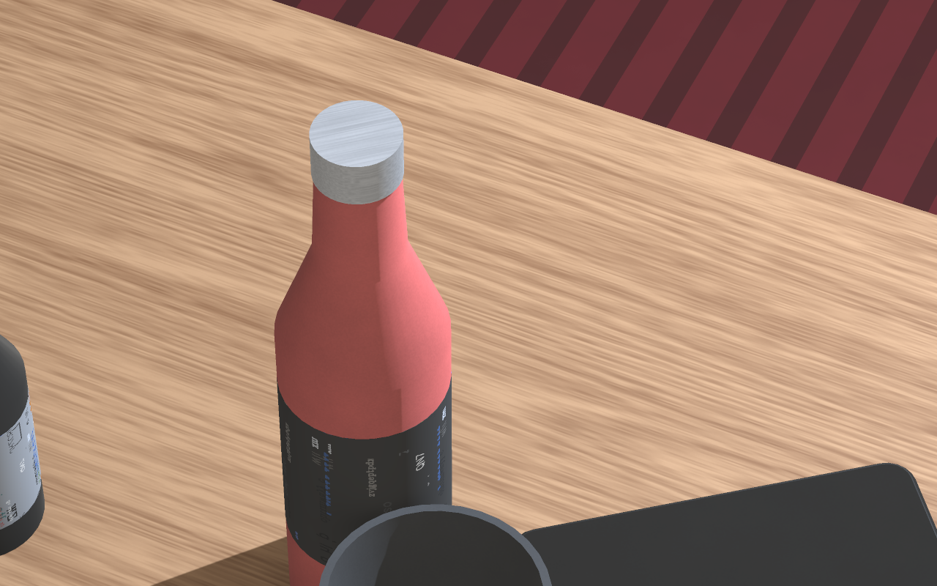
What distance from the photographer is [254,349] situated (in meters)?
1.304

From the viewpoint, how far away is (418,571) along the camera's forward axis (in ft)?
3.840

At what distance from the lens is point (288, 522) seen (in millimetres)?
1191

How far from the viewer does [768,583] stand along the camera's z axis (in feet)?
3.994

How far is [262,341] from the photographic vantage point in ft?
4.287

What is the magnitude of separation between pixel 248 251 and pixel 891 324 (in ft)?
0.847

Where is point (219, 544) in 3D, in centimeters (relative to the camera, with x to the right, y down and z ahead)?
(-9.2, 9.4, 123.9)

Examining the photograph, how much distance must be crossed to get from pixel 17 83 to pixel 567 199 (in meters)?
0.240

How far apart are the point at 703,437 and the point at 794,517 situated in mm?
56

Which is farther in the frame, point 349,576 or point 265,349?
point 265,349

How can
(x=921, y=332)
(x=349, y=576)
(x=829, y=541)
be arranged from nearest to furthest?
(x=349, y=576) < (x=829, y=541) < (x=921, y=332)

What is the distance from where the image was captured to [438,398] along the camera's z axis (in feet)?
3.712

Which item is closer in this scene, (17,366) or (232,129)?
(17,366)

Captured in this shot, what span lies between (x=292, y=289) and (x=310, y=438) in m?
0.055

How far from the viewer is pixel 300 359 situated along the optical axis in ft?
3.642

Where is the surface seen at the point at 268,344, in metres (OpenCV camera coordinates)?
(-0.078, 0.020, 1.306)

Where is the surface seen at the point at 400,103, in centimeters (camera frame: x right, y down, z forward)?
(-2.9, -7.9, 139.6)

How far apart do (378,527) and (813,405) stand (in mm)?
216

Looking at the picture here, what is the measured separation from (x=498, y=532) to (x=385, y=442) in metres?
0.055

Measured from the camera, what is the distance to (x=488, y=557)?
116.0 centimetres

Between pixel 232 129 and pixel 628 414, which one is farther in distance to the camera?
pixel 232 129

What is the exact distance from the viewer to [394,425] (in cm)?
112.2

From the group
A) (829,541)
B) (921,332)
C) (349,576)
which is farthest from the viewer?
(921,332)
